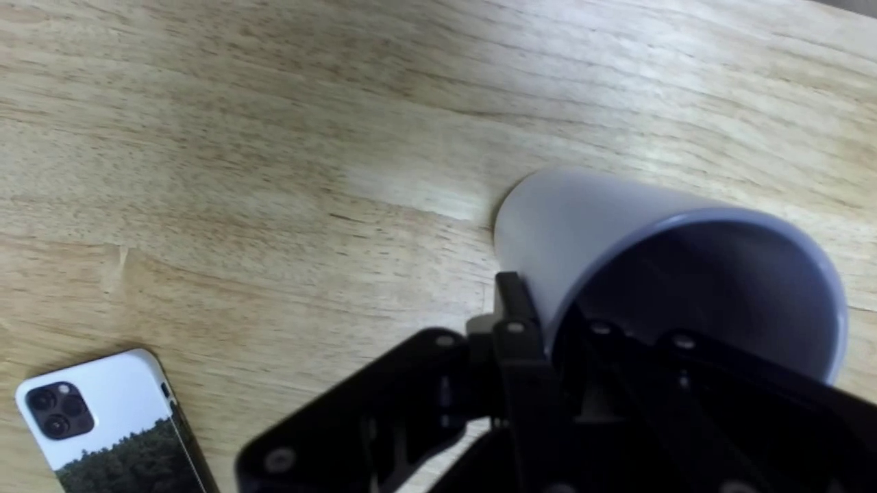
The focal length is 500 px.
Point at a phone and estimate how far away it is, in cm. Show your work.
Location: (99, 408)
Endpoints: (52, 468), (179, 409)
Size in pixels = √((179 - 52)² + (468 - 409)²) = 140 px
True size ≈ 7.6 cm
Distance from the camera = focal length · true size / size in pixels = 500 · 7.6 / 140 = 27.1 cm
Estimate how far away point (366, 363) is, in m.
0.274
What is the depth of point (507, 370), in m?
0.102
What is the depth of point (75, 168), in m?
0.244
